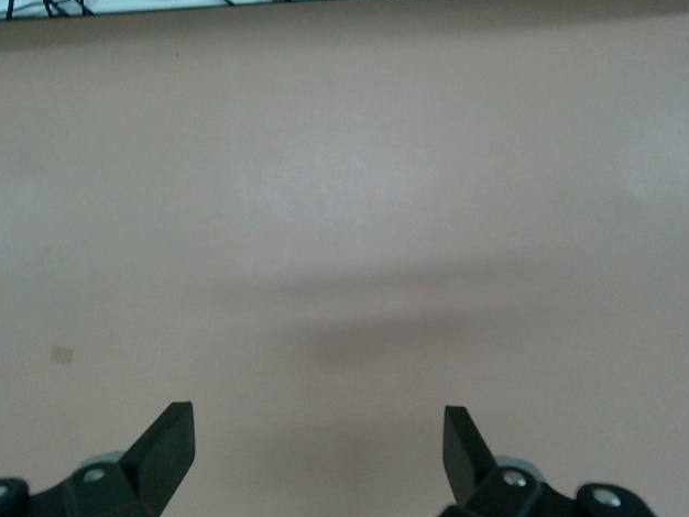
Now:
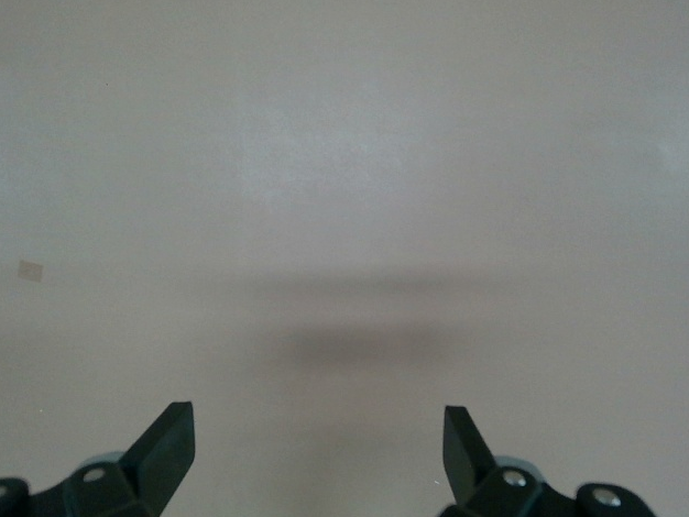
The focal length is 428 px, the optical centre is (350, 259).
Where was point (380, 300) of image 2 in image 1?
[385, 359]
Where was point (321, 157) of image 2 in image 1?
[320, 232]
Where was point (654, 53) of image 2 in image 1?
[621, 110]
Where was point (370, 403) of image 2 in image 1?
[384, 456]
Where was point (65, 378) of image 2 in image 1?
[98, 452]
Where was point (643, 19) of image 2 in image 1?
[607, 81]
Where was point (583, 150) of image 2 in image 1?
[565, 204]
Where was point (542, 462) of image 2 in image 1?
hidden
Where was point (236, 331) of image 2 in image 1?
[253, 397]
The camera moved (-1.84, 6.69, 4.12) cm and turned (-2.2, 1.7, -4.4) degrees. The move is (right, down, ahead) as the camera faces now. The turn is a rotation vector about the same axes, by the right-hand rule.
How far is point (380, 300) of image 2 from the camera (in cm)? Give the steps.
Match in image 1: (385, 359)
Lens distortion: small
Without the rotation = (385, 359) rotated by (2.2, -1.7, 4.4) degrees = (365, 344)
Shift in y = 344 - 300 = 44 px
Pixels from centre = 344 - 259 = 85 px
Depth = (focal length · move down - pixels from centre · move ahead) / shift = (428 · 6.69 - 85 · 4.12) / 44 = (2863.32 - 350.2) / 44 = 2513.12 / 44 = 57.1 cm
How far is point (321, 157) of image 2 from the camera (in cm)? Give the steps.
Match in image 1: (320, 232)
Lens distortion: small
Without the rotation = (320, 232) rotated by (2.2, -1.7, 4.4) degrees = (310, 213)
Shift in y = 213 - 157 = 56 px
Pixels from centre = 213 - 259 = -46 px
Depth = (focal length · move down - pixels from centre · move ahead) / shift = (428 · 6.69 - (-46) · 4.12) / 56 = (2863.32 - (-189.52)) / 56 = 3052.84 / 56 = 54.5 cm
